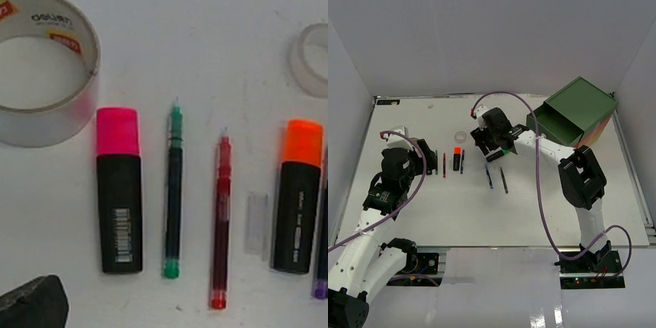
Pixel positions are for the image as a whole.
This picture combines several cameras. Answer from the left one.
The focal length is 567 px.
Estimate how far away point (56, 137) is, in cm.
34.9
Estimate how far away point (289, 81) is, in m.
0.41
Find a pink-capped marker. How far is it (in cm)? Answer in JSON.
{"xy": [120, 186], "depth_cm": 34.3}
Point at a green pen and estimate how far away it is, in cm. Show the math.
Location: (172, 186)
Edges: (171, 278), (176, 104)
Apparent size = √((176 - 171)² + (278 - 104)²) = 174 px
Actual size ≈ 11.7 cm
Distance = focal length · actual size / apparent size = 567 · 11.7 / 174 = 38.1 cm
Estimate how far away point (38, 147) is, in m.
0.35
